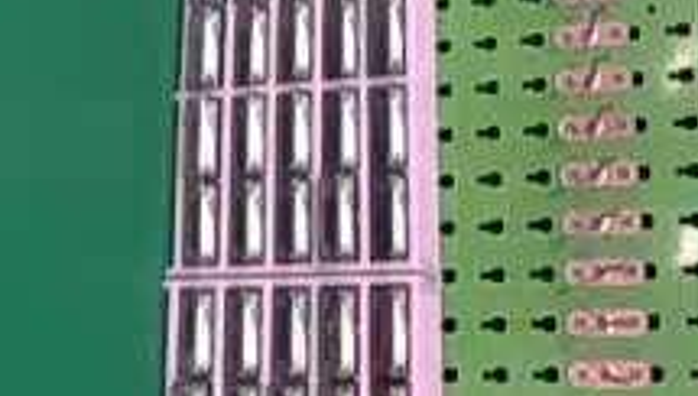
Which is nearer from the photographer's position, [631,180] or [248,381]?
[248,381]

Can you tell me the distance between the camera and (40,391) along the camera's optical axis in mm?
460

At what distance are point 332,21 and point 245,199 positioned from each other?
0.578ft

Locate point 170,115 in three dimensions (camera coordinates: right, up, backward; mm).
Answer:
(-158, 74, -644)

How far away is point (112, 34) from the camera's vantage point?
564 millimetres

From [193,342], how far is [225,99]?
0.21 m

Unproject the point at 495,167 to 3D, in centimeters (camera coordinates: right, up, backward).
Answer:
(15.3, 3.2, -72.2)

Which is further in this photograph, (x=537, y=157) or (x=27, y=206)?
(x=537, y=157)

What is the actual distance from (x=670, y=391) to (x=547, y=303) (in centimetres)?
14.2

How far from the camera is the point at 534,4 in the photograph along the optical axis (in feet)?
2.43

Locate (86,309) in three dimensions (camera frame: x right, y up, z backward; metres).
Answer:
(-0.183, -0.079, -0.508)

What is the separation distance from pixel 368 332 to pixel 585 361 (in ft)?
0.81

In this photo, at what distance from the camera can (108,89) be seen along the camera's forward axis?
55.2 centimetres

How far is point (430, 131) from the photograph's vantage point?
68.5 cm

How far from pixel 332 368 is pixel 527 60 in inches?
15.07

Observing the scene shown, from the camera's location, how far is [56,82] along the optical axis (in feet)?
1.62

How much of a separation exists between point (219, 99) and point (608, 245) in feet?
1.31

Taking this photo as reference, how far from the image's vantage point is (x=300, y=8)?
63.2 cm

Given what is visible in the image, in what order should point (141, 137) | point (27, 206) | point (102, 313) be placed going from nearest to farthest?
point (27, 206) < point (102, 313) < point (141, 137)

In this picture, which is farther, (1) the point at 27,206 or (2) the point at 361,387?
(2) the point at 361,387

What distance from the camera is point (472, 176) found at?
0.73 metres

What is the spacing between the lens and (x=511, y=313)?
0.69 meters

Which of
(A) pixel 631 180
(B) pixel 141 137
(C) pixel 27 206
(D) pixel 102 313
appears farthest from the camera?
(A) pixel 631 180
